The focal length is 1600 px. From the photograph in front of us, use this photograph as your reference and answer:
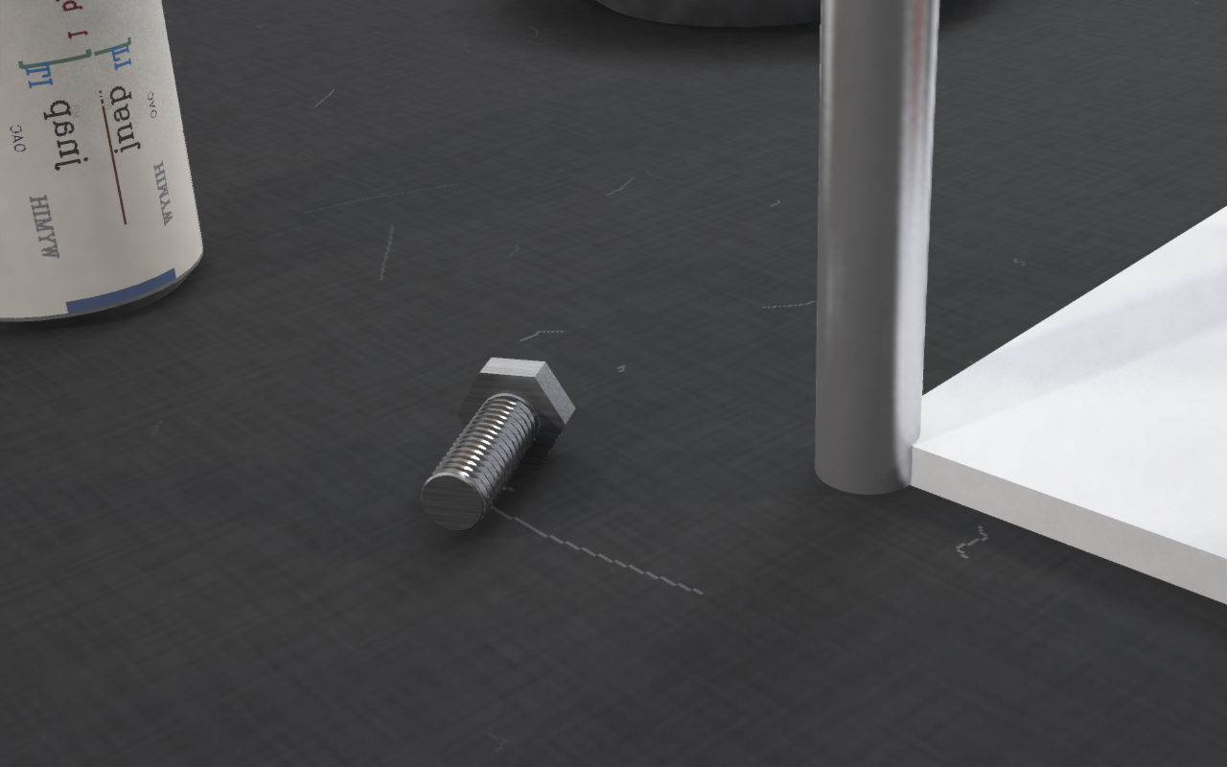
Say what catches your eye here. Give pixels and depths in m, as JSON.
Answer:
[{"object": "bolt", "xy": [496, 439], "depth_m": 0.285}]

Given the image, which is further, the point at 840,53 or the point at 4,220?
the point at 4,220

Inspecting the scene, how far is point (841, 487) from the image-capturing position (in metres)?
0.290

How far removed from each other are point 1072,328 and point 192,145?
288 mm

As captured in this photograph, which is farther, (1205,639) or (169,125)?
(169,125)

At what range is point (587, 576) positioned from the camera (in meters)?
0.269

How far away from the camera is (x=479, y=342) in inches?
13.99

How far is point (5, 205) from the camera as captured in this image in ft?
1.165

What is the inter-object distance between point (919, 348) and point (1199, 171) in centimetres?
19.3

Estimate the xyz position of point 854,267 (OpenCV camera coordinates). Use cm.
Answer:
(4.1, -2.0, 27.0)

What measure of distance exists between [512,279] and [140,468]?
0.363 feet

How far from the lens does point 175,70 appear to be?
0.579m

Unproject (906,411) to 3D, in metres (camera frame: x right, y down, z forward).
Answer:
(0.052, 0.005, 0.283)

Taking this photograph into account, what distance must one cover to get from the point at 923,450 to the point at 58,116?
7.90 inches

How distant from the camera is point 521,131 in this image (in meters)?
0.494

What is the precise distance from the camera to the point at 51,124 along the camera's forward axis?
13.78 inches

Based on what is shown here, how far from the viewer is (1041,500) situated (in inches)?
10.70

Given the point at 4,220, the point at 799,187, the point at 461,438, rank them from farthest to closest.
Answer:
the point at 799,187 > the point at 4,220 > the point at 461,438
